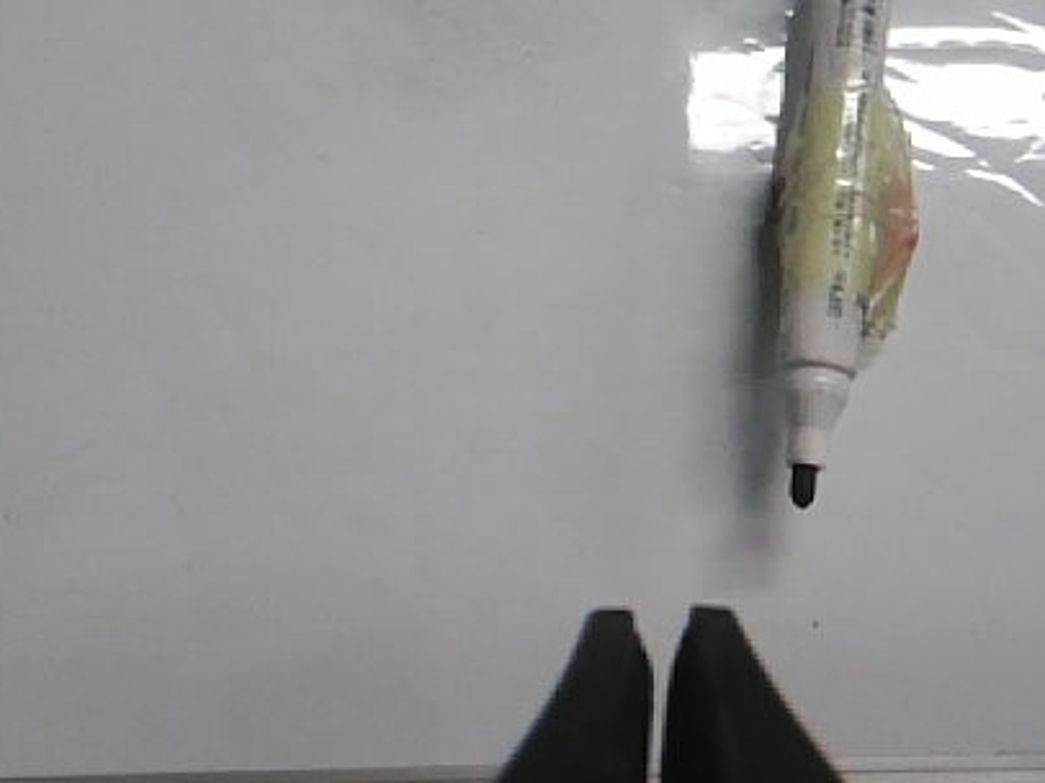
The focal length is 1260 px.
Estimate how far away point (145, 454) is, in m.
0.26
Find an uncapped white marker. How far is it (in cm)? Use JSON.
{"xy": [840, 189], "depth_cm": 24.9}
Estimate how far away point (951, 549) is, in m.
0.26
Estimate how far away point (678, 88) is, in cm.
28.7
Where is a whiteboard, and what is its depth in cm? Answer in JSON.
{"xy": [227, 289], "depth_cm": 27.0}
